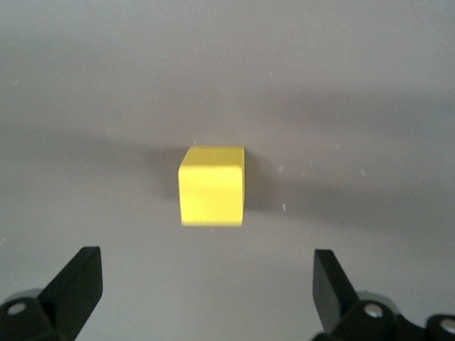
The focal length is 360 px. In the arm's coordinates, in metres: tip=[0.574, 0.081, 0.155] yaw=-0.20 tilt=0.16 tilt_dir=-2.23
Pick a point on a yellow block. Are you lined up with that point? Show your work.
Yellow block: pixel (210, 171)
Going straight down, the gripper lands at: (229, 167)
Error right in the picture ≈ -0.014 m
Error up in the picture ≈ -0.002 m
Picture right, in the arm's axes = (cos(yaw), sin(yaw)) = (cos(-0.20), sin(-0.20)) = (0.980, -0.199)
Picture up, in the arm's axes = (-sin(yaw), cos(yaw)) = (0.199, 0.980)
Move = error right · picture right + error up · picture up = -0.014 · (0.980, -0.199) + (-0.002) · (0.199, 0.980) = (-0.014, 0.001) m
Goal = tip + move = (0.574, 0.081) + (-0.014, 0.001) = (0.560, 0.082) m
Distance to move = √((-0.014)² + 0.001²) = 0.014 m
Lined up (within 0.02 m)? 0.014 < 0.02, so yes
